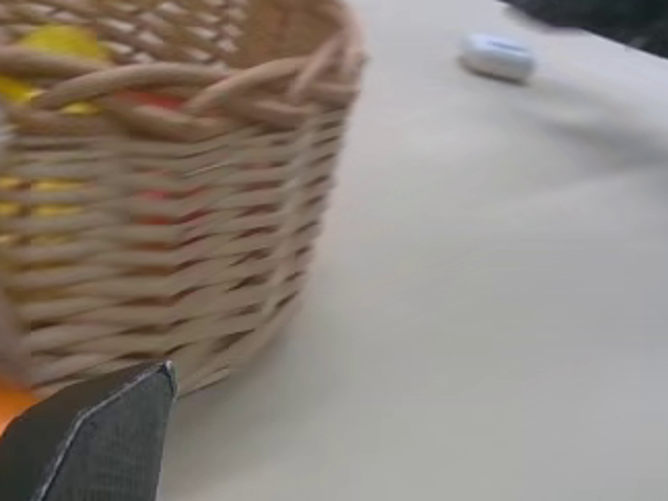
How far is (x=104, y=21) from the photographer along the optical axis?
0.353 metres

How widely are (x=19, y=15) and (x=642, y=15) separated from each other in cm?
38.8

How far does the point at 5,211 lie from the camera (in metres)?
0.182

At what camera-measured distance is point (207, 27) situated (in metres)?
0.343

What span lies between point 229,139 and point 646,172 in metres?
0.381

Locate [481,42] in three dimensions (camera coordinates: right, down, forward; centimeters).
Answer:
(10.4, -14.6, 58.8)

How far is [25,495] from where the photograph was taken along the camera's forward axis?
0.063m

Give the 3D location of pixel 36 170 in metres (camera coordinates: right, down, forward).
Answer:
(-0.064, -0.017, 0.178)

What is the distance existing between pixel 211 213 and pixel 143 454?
0.122m

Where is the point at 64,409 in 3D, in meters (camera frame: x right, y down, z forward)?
(-0.025, 0.015, 0.076)

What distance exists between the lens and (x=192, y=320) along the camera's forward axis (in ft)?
0.734

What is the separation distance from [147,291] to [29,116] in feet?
0.181

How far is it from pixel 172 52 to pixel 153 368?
0.909ft

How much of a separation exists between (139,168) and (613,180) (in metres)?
0.360

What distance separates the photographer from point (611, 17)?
55.0cm

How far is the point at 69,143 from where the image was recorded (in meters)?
0.177

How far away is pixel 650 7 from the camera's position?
53.6cm

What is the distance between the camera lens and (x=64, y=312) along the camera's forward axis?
0.200 metres

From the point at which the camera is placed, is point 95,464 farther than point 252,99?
No
